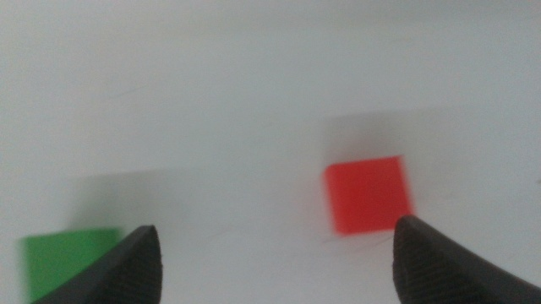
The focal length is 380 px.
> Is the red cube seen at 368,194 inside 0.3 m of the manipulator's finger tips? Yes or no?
Yes.
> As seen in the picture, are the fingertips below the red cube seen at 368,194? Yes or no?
Yes.
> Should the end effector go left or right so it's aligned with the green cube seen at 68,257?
Left.
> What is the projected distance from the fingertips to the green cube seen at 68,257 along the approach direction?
Approximately 11.0 cm.
